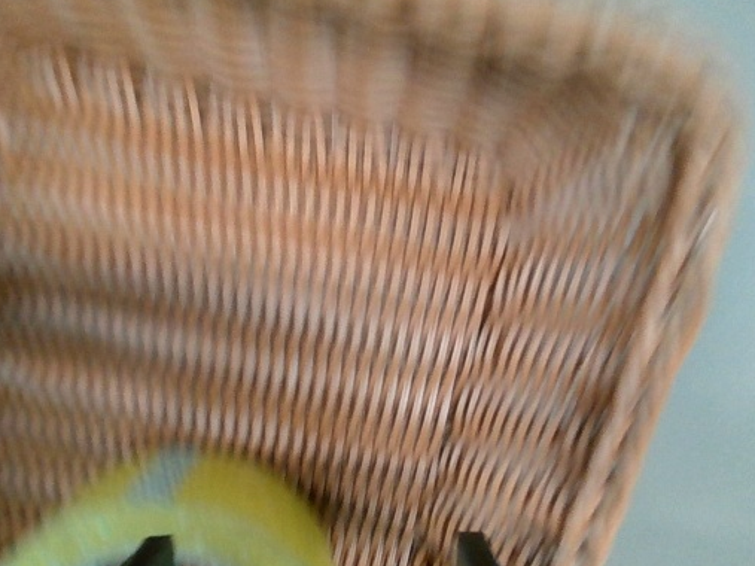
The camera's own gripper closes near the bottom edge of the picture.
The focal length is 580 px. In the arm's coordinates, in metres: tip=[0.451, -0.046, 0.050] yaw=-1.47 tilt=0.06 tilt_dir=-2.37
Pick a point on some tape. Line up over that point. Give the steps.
Tape: pixel (253, 526)
Spot straight below the gripper: (317, 489)
Error right in the picture ~ -0.017 m
Error up in the picture ~ 0.007 m (as if seen from straight overhead; perspective puts the point's pixel below the landing spot)
Picture right, in the arm's axes = (cos(yaw), sin(yaw)) = (cos(-1.47), sin(-1.47)) = (0.101, -0.995)
Picture up, in the arm's axes = (-sin(yaw), cos(yaw)) = (0.995, 0.101)
Move = error right * picture right + error up * picture up = -0.017 * (0.101, -0.995) + 0.007 * (0.995, 0.101) = (0.005, 0.018) m
New position = tip + move = (0.451, -0.046) + (0.005, 0.018) = (0.456, -0.028) m
Length of the move = sqrt(0.005**2 + 0.018**2) = 0.019 m
Lined up to begin with (within 0.02 m)? 0.019 < 0.02, so yes
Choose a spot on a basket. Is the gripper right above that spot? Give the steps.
Basket: pixel (393, 283)
Spot straight below the gripper: (317, 489)
Error right in the picture ~ 0.028 m
Error up in the picture ~ 0.074 m
Picture right, in the arm's axes = (cos(yaw), sin(yaw)) = (cos(-1.47), sin(-1.47)) = (0.101, -0.995)
Picture up, in the arm's axes = (-sin(yaw), cos(yaw)) = (0.995, 0.101)
Move = error right * picture right + error up * picture up = 0.028 * (0.101, -0.995) + 0.074 * (0.995, 0.101) = (0.076, -0.020) m
New position = tip + move = (0.451, -0.046) + (0.076, -0.020) = (0.527, -0.066) m
Length of the move = sqrt(0.076**2 + (-0.020)**2) = 0.079 m
Lined up (within 0.02 m)? 0.079 >= 0.02, so no
